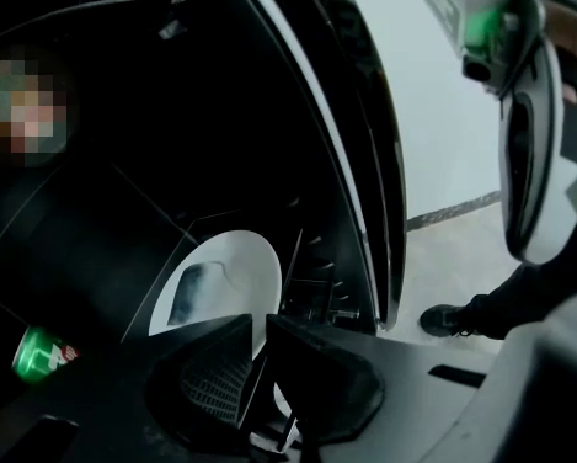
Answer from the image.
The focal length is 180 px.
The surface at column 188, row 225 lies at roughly 30.8 cm from the camera.
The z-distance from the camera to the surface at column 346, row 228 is 22.3 cm.
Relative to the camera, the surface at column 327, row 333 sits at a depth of 7.9 cm.
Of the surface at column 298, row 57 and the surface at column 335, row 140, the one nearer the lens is the surface at column 298, row 57.
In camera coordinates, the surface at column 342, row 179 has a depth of 17.5 cm.
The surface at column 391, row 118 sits 13.3 cm from the camera.
